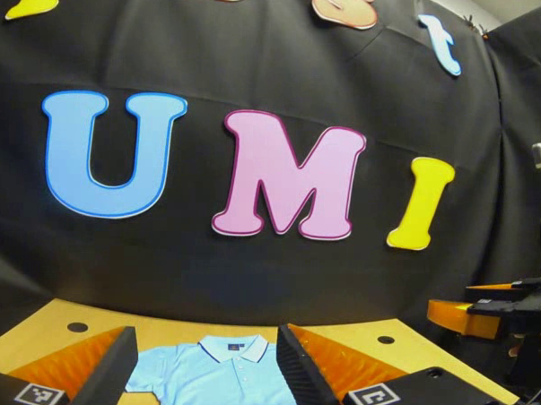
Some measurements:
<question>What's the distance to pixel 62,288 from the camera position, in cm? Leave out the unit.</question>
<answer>57.3</answer>
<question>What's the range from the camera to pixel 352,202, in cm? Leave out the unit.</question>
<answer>67.4</answer>
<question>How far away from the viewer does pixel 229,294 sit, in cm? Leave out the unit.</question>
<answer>66.2</answer>
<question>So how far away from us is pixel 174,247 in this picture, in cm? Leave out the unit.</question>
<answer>60.2</answer>
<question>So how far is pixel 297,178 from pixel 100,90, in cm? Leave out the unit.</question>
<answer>50.3</answer>
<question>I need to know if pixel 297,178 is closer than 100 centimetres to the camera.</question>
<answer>yes</answer>
